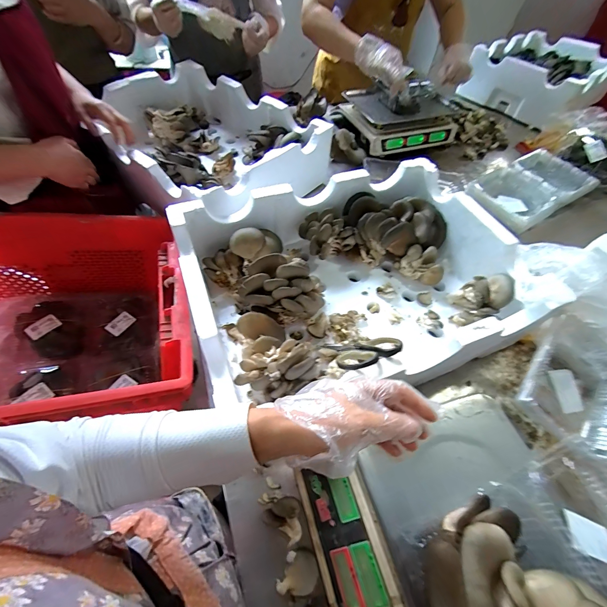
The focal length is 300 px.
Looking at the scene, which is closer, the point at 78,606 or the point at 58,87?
the point at 78,606

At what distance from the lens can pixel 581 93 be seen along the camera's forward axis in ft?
3.81

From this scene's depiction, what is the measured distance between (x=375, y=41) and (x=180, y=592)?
1285mm

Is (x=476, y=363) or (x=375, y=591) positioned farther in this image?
(x=476, y=363)

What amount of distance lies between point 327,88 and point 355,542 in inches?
57.56

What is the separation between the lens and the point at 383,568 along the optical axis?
13.75 inches

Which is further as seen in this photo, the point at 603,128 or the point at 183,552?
the point at 603,128

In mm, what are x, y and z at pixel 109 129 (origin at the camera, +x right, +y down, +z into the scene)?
(-439, -394, 686)

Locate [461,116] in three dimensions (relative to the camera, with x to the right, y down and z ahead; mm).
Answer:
(597, -709, 1148)

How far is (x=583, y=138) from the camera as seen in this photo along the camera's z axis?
95.9 cm

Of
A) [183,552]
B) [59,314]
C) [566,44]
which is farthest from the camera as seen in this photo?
[566,44]

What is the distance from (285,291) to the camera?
534mm

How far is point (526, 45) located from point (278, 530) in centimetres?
228.5

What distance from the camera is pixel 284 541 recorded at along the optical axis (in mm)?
419

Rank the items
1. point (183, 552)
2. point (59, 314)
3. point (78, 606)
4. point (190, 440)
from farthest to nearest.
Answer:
1. point (59, 314)
2. point (183, 552)
3. point (190, 440)
4. point (78, 606)

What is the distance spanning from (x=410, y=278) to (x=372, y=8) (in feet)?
3.25

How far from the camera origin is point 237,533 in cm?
43.1

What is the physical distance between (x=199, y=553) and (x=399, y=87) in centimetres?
119.9

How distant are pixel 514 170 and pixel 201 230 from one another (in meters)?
0.92

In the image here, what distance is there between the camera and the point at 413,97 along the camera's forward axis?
0.99 meters

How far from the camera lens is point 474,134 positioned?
115.3 cm

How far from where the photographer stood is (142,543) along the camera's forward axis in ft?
1.06

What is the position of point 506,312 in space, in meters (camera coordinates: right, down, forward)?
(0.368, 0.016, 0.550)
